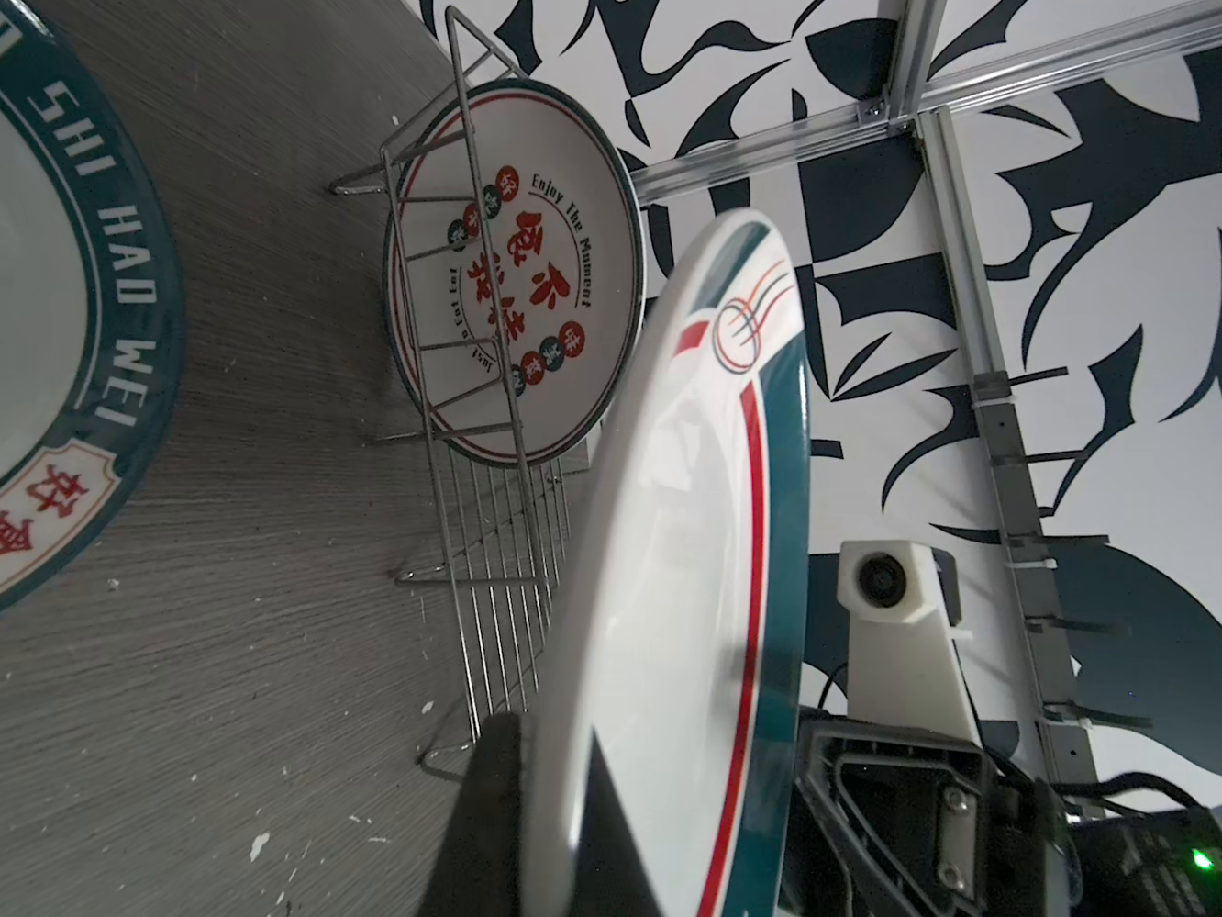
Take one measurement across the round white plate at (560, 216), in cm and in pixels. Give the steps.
Physical span: about 18.6 cm
Edge pixels: (455, 428), (576, 103)
Apparent span = sqrt((576 - 455)^2 + (428 - 103)^2) = 347 px
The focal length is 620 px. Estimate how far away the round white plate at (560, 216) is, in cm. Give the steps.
Distance from the camera = focal length * physical span / apparent span = 620 * 18.6 / 347 = 33.2 cm
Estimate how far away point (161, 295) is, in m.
0.235
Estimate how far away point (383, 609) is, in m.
0.372
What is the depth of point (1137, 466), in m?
0.609
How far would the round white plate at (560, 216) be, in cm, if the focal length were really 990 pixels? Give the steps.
Distance from the camera = focal length * physical span / apparent span = 990 * 18.6 / 347 = 53.1 cm
